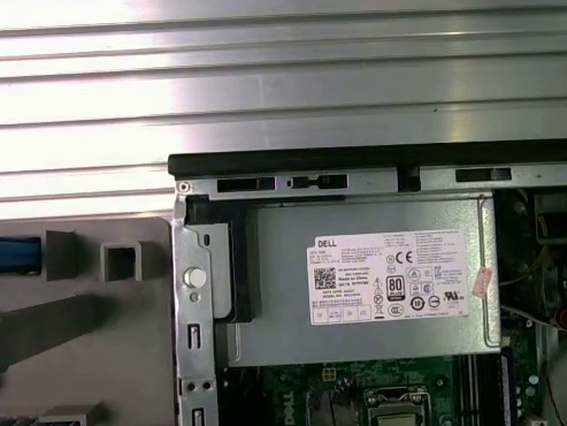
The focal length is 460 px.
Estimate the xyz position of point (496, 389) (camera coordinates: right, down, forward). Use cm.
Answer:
(16.5, 13.7, 34.0)

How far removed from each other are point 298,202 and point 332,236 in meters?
0.02

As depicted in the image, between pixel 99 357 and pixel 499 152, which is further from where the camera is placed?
pixel 99 357

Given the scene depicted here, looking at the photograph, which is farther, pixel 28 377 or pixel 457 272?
pixel 28 377

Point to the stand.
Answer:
(51, 352)

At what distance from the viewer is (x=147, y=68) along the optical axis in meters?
0.39

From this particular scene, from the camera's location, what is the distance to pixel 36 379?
368 millimetres

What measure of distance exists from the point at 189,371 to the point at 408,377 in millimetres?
213

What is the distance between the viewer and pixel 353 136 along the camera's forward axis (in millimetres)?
383

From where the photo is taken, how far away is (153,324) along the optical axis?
37.1 centimetres

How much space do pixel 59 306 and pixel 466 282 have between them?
0.27 m

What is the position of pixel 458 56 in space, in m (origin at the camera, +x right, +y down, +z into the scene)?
(0.149, -0.133, 0.386)

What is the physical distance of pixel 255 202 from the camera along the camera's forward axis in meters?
0.22

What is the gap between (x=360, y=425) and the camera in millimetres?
345

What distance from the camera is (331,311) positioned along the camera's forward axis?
0.714ft

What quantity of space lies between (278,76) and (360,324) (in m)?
0.24

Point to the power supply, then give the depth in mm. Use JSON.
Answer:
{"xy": [360, 283], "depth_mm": 218}

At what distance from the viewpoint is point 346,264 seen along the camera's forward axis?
219 mm
